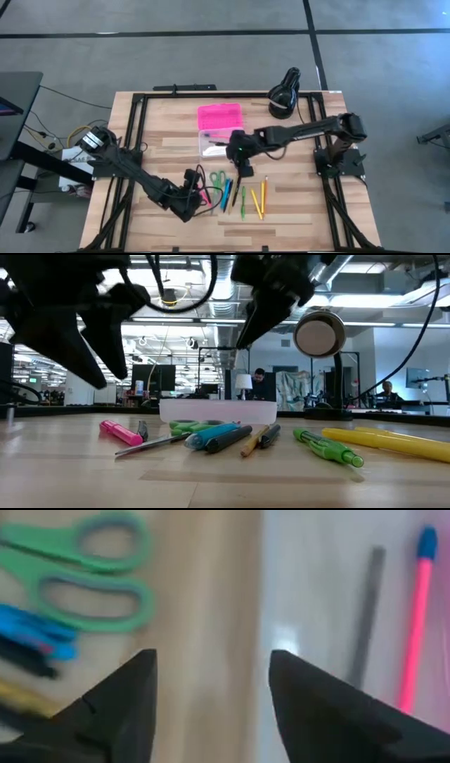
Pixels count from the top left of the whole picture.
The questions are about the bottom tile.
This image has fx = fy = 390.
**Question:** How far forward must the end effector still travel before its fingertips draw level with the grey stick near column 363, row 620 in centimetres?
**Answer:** 12.8

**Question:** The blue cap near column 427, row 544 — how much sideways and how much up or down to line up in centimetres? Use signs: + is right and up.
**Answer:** 15.0, 0.2

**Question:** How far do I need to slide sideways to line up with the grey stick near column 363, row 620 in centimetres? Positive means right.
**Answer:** 10.7

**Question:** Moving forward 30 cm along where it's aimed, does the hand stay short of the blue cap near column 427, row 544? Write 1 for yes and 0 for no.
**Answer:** 0

